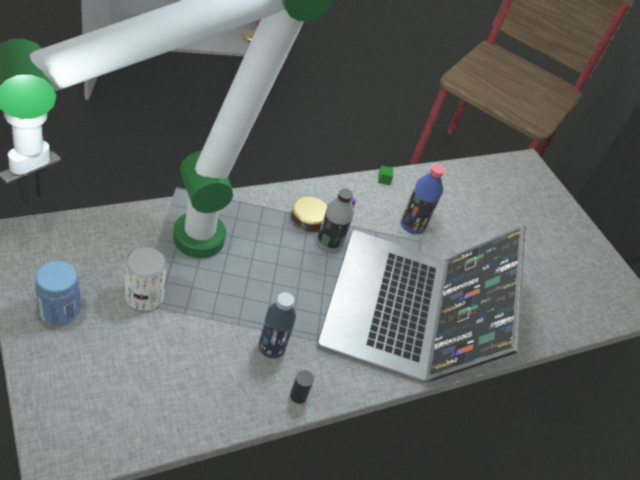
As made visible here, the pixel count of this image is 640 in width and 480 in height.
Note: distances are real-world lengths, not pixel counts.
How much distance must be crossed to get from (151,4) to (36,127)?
225.6cm

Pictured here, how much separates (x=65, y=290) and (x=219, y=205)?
328 millimetres

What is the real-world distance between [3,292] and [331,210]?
2.163ft

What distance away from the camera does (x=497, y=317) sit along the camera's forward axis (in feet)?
4.506

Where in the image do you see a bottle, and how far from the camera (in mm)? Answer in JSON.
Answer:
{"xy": [336, 222], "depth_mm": 1524}

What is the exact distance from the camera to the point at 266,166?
9.095ft

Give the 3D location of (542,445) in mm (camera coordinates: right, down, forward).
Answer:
(678, 627, 2201)

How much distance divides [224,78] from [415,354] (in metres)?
1.975

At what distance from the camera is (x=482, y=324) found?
4.566 feet

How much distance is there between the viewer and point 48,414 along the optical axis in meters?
1.217

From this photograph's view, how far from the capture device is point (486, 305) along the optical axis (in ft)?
4.663

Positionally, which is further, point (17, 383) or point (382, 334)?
point (382, 334)

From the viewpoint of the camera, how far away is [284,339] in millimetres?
1341

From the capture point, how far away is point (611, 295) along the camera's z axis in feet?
5.555

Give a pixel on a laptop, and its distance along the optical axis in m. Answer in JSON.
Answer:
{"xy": [426, 306], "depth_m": 1.532}

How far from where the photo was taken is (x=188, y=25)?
110.2 centimetres

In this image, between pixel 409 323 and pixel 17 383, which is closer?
pixel 17 383

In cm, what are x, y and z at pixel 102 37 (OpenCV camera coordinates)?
(-32.8, -30.5, 108.8)

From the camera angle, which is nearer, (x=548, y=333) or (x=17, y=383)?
(x=17, y=383)
